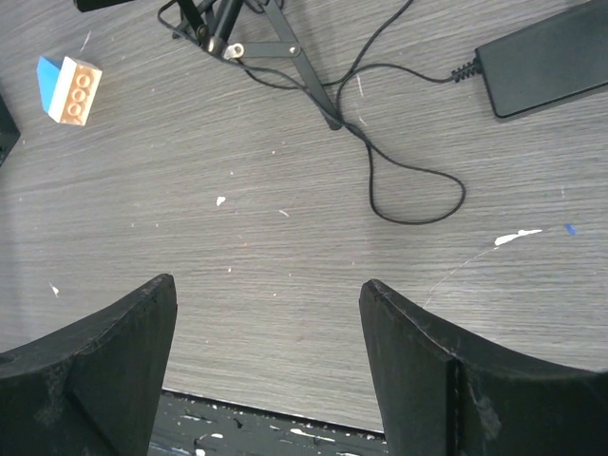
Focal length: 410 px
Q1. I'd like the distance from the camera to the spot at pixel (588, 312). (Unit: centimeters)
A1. around 25.8 centimeters

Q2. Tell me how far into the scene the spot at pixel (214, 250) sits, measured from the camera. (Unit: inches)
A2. around 14.7 inches

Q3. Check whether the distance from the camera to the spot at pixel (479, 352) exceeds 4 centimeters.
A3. yes

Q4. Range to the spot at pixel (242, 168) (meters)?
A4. around 0.353 meters

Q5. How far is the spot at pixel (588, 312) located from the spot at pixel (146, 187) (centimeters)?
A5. around 37.1 centimeters

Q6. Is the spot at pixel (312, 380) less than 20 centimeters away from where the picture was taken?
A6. no

